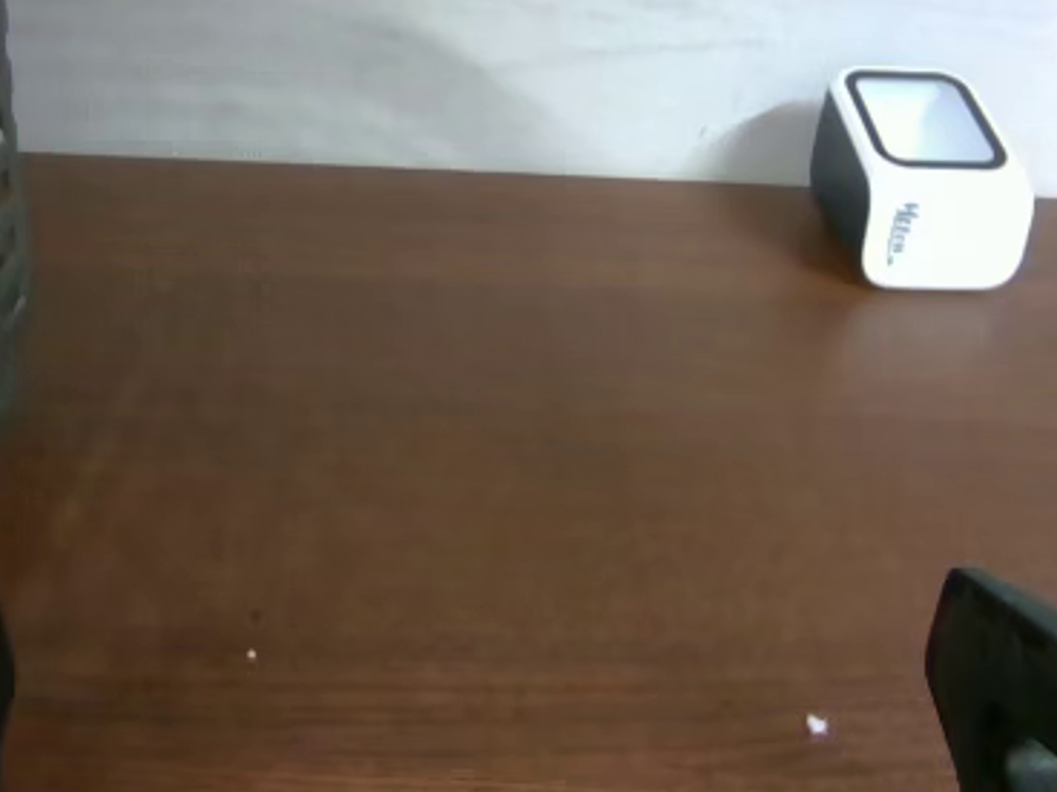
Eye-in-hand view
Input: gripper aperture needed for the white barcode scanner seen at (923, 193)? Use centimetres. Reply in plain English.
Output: The breadth of the white barcode scanner seen at (923, 193) is about 11.6 cm.
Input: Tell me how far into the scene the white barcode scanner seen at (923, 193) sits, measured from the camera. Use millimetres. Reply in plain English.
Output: Relative to the camera, the white barcode scanner seen at (923, 193) sits at a depth of 483 mm.
